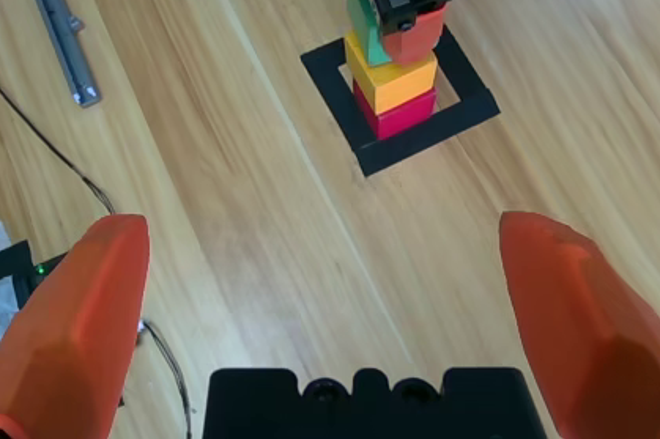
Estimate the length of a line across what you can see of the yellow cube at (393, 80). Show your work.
Actual size ~ 4.9 cm
Endpoints: (350, 69), (428, 89)
Apparent size = sqrt((428 - 350)**2 + (89 - 69)**2) = 81 px
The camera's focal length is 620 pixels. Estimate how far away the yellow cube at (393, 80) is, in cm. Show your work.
Depth = focal length * actual size / apparent size = 620 * 4.9 / 81 = 37.5 cm
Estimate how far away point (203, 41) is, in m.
0.452
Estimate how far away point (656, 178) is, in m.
0.396
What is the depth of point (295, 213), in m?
0.413
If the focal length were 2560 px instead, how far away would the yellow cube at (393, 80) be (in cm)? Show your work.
Depth = focal length * actual size / apparent size = 2560 * 4.9 / 81 = 154.9 cm
